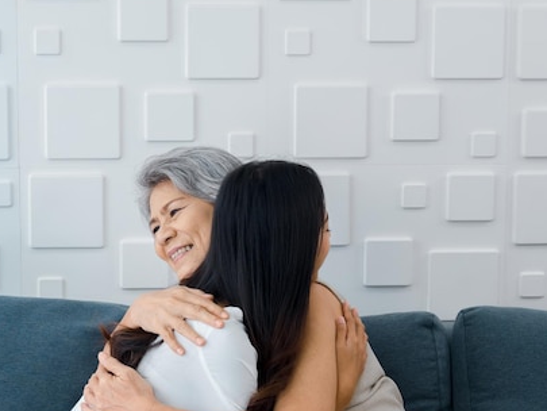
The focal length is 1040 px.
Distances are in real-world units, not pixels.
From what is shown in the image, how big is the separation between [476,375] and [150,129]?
914 millimetres

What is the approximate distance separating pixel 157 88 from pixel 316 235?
786 millimetres

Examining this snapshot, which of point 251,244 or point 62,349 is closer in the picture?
point 251,244

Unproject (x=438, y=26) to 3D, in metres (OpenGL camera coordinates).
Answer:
(0.39, 0.42, -2.47)

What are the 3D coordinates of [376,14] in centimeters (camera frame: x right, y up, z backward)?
(24, 44, -245)

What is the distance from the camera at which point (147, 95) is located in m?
2.40

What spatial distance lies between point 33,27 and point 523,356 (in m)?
1.31

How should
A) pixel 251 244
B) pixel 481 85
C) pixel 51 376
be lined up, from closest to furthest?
pixel 251 244 < pixel 51 376 < pixel 481 85

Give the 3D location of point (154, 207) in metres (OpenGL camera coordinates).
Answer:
(-0.24, 0.00, -2.15)

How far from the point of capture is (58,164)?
2.40 metres

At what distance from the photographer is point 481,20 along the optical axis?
2.49 m

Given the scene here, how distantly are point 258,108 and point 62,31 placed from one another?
0.48 m

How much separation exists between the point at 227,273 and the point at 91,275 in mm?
744

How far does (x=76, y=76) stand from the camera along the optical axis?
94.1 inches

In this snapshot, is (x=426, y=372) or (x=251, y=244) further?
(x=426, y=372)

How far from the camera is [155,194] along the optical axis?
215 cm

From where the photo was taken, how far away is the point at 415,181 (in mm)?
2487

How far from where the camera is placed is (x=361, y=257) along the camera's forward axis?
8.16ft

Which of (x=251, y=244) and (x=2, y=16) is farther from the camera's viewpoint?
(x=2, y=16)

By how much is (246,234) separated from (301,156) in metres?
0.73

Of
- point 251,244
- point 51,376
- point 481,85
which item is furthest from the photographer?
point 481,85

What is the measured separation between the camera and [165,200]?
6.98 ft

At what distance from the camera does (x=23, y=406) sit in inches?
82.6
